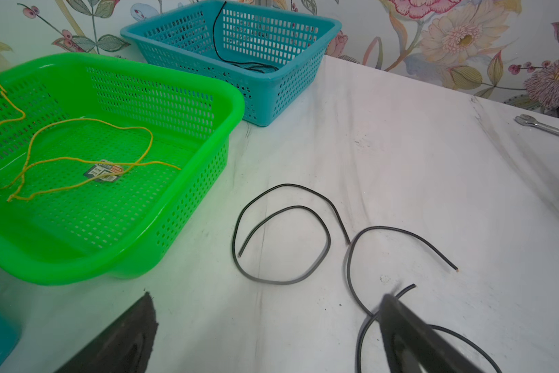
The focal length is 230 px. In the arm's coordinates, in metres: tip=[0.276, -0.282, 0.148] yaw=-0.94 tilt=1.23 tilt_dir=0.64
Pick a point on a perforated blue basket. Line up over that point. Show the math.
Perforated blue basket: at (263, 103)
Where the gripper would land: (270, 360)
Offset right in the image ~ -0.007 m
Offset up in the image ~ 0.287 m
Image right, in the arm's axes = (cos(yaw), sin(yaw)) = (cos(-0.94), sin(-0.94)) = (0.590, -0.808)
Image up, in the arm's axes = (-sin(yaw), cos(yaw)) = (0.808, 0.590)
Move = offset right * image right + offset up * image up = -0.007 * (0.590, -0.808) + 0.287 * (0.808, 0.590) = (0.228, 0.175) m
Goal = tip + move = (0.276, -0.282) + (0.228, 0.175) = (0.504, -0.107) m
Length of the move = sqrt(0.228**2 + 0.175**2) = 0.287 m
Already lined up (within 0.02 m)? 0.287 >= 0.02, so no
